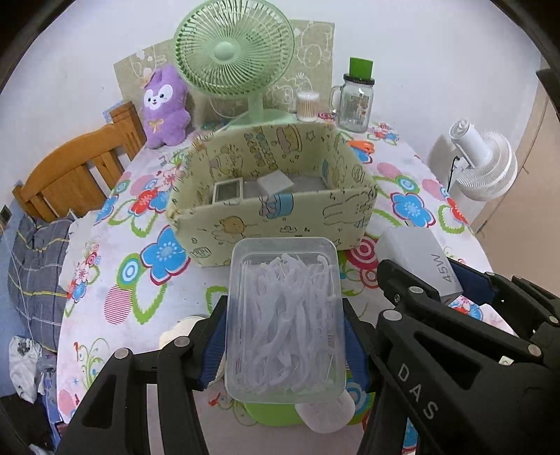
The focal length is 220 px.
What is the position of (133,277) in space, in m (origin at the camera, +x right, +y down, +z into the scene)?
(-0.206, 0.045, 0.243)

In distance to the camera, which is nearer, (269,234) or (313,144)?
(269,234)

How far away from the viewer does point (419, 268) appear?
0.108m

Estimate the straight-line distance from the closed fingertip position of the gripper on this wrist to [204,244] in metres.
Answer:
0.113

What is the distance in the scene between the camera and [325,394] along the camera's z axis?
8.4 cm

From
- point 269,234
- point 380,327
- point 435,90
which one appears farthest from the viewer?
point 435,90

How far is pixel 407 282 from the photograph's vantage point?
0.097 metres

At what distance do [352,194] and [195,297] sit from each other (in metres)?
0.198

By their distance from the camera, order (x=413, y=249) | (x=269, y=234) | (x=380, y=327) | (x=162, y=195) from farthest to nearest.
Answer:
(x=162, y=195), (x=269, y=234), (x=413, y=249), (x=380, y=327)

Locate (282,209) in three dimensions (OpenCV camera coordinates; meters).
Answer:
(0.000, -0.029, 0.176)

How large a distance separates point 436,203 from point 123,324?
1.688ft

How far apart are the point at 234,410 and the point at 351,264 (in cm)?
20.6

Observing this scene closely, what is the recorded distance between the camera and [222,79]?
0.903 feet

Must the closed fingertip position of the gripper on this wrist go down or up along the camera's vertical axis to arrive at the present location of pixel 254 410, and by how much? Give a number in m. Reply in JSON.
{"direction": "down", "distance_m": 0.117}

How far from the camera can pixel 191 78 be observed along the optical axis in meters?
0.280

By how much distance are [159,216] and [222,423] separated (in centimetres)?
30.4

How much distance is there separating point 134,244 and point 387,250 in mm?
330

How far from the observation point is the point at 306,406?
13.8cm

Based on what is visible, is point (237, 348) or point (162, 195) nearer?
point (237, 348)

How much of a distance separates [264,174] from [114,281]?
0.911 feet

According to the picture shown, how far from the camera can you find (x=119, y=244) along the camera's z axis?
0.276 metres

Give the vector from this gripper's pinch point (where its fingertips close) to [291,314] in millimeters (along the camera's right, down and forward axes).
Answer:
(5, 0, -28)

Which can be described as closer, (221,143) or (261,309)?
(261,309)

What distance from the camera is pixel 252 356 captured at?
89 millimetres

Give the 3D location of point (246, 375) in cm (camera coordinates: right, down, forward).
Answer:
(-1.6, 5.9, 8.3)

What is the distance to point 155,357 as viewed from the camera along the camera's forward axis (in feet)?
0.210

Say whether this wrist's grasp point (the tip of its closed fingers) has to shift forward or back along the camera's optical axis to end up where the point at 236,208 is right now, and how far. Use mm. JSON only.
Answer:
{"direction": "forward", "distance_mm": 38}
